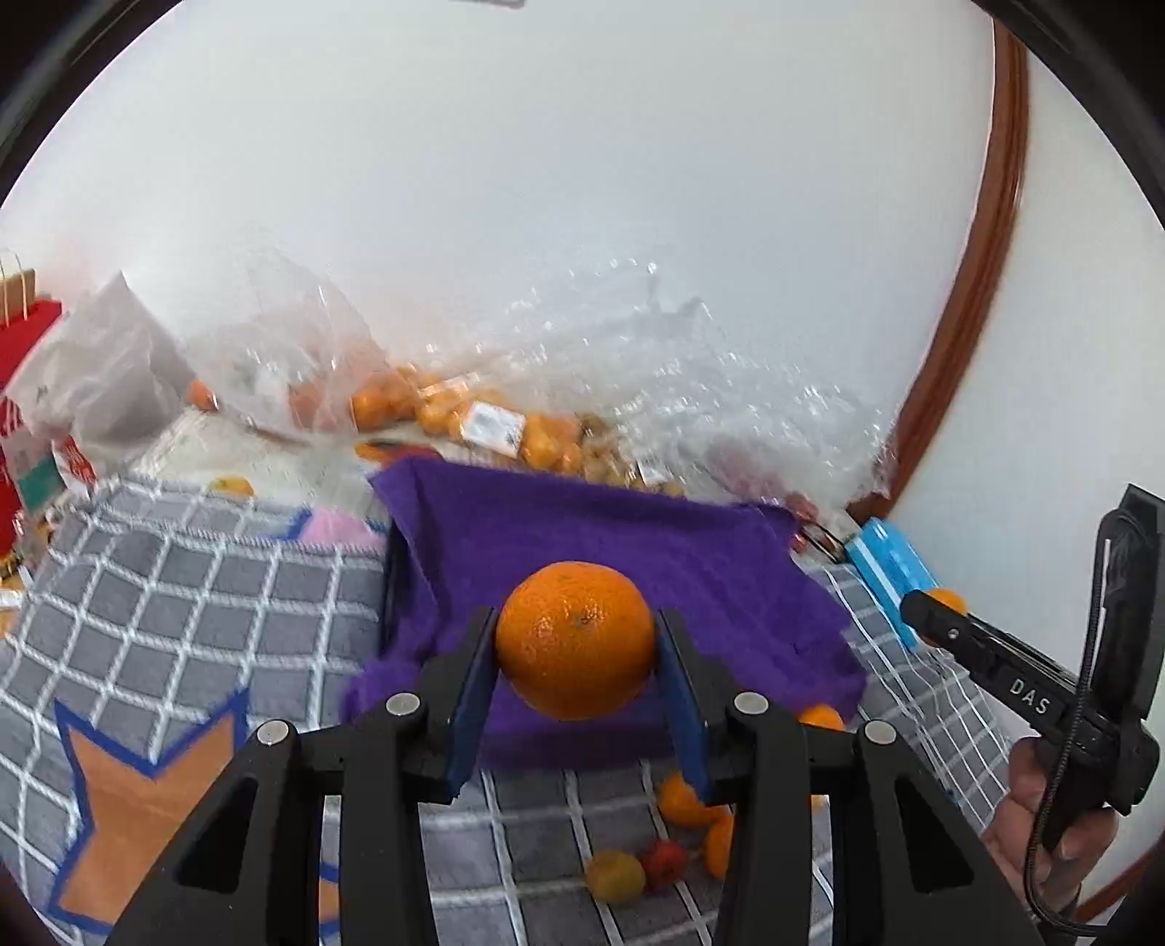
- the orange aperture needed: 39 mm
